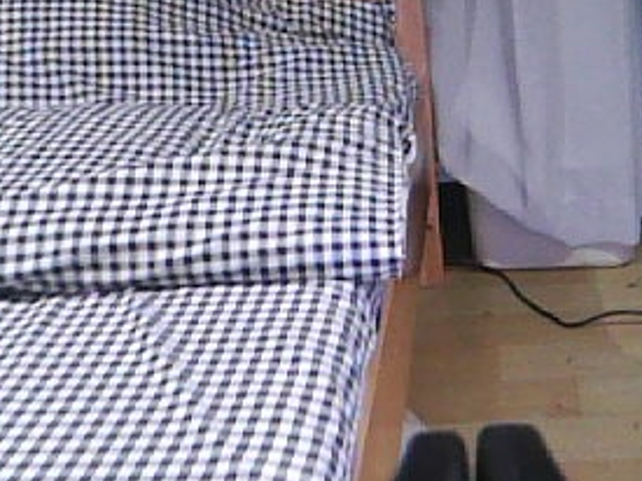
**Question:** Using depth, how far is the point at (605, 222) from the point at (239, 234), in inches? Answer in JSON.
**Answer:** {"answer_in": 46.0}

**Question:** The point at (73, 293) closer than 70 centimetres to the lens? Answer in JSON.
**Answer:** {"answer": false}

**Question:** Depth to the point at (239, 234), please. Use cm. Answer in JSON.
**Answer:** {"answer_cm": 128.8}

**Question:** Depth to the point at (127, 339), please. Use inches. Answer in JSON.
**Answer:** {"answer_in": 47.2}

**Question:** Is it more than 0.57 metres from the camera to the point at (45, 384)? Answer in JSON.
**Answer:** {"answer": true}

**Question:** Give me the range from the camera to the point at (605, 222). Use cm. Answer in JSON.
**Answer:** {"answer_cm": 225.5}

